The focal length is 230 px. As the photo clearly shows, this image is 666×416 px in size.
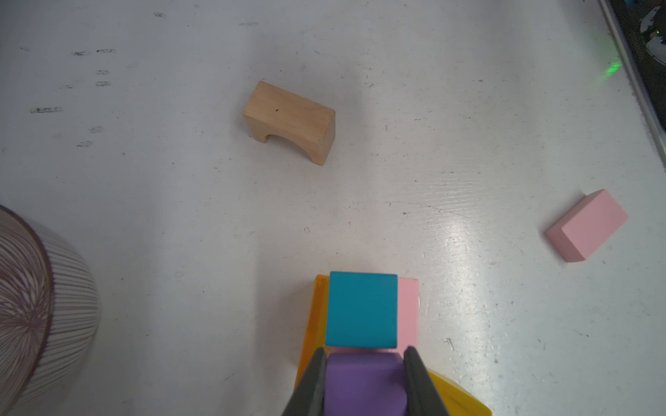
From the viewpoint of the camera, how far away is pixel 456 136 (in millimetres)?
210

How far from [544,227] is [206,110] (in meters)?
0.30

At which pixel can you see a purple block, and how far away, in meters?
(364, 385), 0.085 meters

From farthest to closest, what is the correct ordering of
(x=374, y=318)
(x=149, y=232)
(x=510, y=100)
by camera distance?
(x=510, y=100), (x=149, y=232), (x=374, y=318)

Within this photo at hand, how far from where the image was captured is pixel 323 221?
18.2 cm

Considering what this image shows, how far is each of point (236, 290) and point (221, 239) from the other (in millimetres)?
37

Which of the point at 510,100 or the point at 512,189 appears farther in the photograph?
the point at 510,100

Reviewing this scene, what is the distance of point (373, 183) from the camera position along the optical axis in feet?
0.63

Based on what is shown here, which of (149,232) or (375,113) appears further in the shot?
(375,113)

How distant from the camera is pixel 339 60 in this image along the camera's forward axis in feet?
0.71

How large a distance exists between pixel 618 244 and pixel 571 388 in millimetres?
123

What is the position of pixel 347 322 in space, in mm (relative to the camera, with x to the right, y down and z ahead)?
(-5, 37, 98)

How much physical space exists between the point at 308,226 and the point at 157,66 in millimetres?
187

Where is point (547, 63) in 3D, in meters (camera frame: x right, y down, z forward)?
(0.192, -0.161, 0.239)

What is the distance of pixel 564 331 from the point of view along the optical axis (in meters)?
0.18

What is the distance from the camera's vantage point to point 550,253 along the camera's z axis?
193 mm

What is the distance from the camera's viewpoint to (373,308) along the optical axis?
99 millimetres

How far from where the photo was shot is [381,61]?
222 mm
